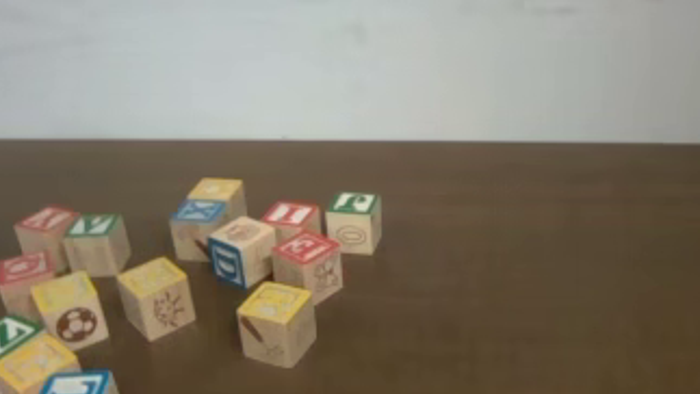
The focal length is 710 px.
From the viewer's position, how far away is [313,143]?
641mm

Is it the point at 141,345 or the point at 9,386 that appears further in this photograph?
the point at 141,345

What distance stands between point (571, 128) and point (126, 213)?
375 mm

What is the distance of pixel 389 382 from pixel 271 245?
4.74 inches

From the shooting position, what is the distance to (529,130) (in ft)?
2.014

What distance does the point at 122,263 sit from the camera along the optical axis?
46.2cm

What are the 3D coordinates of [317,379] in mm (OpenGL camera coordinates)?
(-16, -94, -361)

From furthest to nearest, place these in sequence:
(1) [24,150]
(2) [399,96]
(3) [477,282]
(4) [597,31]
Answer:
(1) [24,150], (2) [399,96], (4) [597,31], (3) [477,282]

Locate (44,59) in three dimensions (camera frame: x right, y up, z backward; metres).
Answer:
(-0.274, 0.124, -0.646)

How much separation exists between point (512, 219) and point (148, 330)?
25.5cm

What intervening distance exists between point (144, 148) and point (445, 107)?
27.5cm

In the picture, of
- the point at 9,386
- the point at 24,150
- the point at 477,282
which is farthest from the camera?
the point at 24,150

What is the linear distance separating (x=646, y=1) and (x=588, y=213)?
0.608 ft

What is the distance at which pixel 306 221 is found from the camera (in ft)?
1.466

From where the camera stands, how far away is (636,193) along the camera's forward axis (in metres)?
0.522

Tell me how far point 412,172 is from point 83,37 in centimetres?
31.5

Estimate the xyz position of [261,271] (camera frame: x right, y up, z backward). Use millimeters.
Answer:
(-53, -46, -429)

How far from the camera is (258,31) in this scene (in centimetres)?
60.7

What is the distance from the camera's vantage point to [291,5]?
59.2cm

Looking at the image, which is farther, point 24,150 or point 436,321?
point 24,150

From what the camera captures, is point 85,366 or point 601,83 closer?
point 85,366

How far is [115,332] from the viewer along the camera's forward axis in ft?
1.338

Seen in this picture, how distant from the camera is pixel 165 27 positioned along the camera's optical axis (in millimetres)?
617
